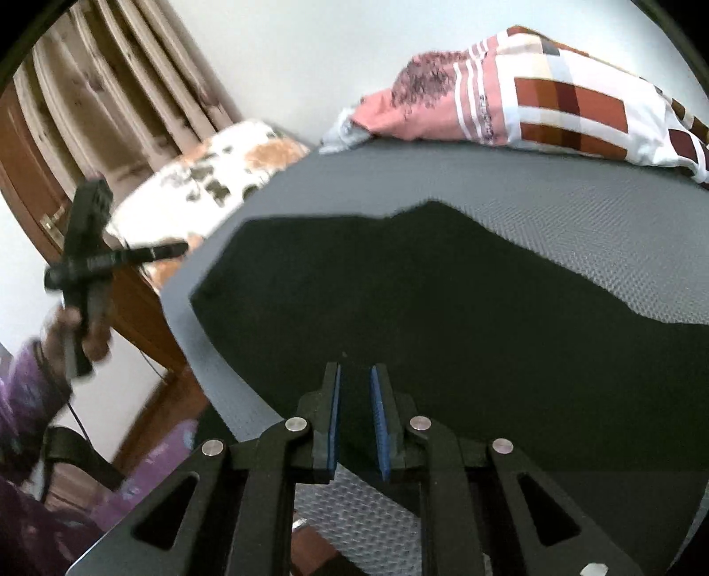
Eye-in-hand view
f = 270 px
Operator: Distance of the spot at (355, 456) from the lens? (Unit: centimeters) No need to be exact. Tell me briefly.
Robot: The spot at (355, 456) sits about 15 cm away.
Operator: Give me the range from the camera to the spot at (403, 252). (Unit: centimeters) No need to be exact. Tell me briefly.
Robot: Roughly 23 cm from the viewpoint.
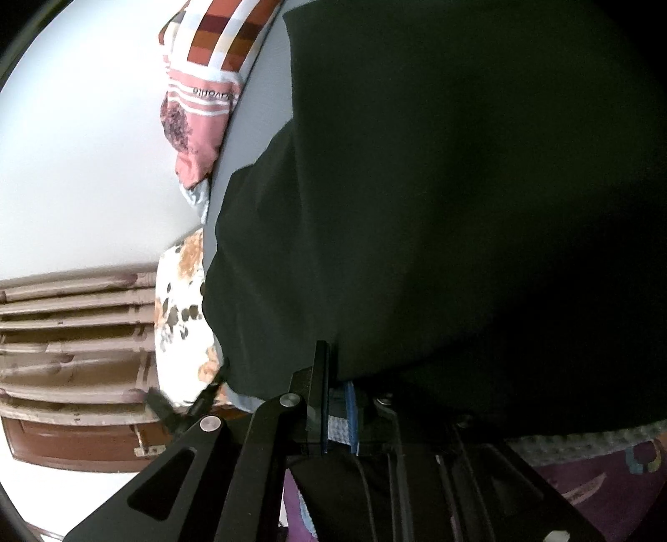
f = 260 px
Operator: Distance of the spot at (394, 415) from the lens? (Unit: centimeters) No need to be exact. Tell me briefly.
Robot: The spot at (394, 415) sits about 7 cm away.
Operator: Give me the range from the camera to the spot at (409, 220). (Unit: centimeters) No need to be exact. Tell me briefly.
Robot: Roughly 9 cm from the viewpoint.
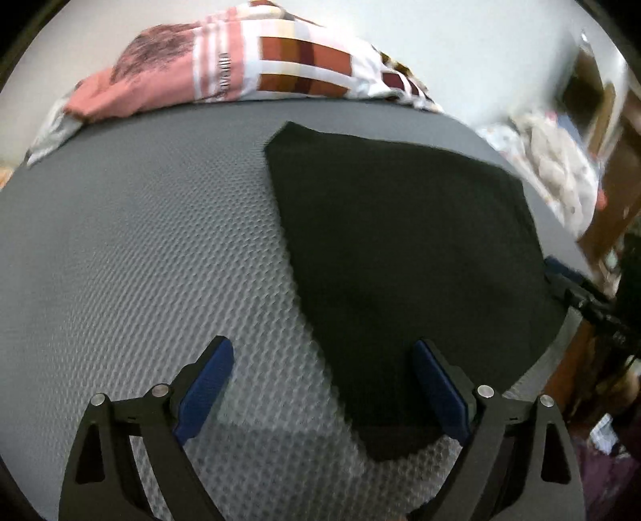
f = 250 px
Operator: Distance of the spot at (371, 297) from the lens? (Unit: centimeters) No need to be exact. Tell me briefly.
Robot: The spot at (371, 297) sits about 13 cm away.
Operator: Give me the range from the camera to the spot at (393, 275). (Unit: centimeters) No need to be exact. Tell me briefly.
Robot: Roughly 13 cm from the viewpoint.
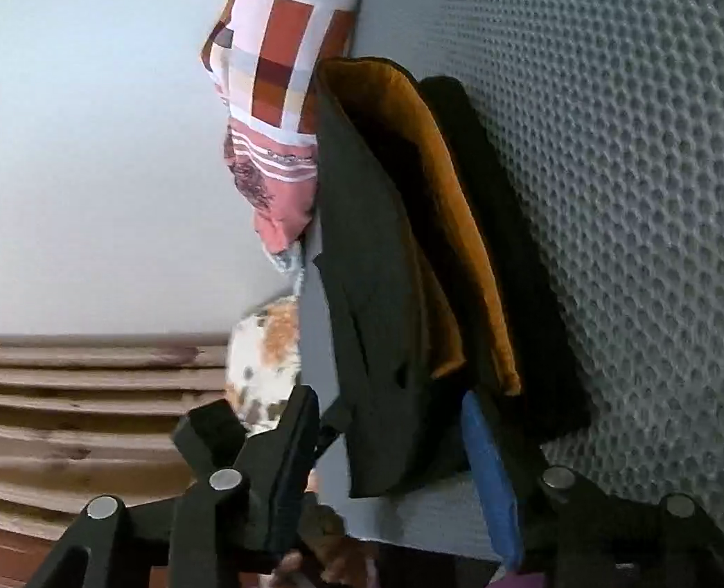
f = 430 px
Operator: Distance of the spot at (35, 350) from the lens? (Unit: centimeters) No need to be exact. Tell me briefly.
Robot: The spot at (35, 350) sits about 124 cm away.
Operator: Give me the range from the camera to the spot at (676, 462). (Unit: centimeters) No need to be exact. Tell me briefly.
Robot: Roughly 8 cm from the viewpoint.
